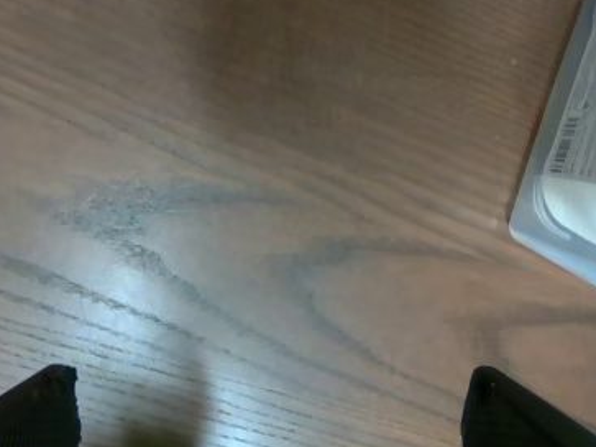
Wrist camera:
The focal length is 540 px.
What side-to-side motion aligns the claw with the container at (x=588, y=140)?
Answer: That's 5.1 in right.
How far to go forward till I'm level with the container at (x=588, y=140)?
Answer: Approximately 5.3 in.
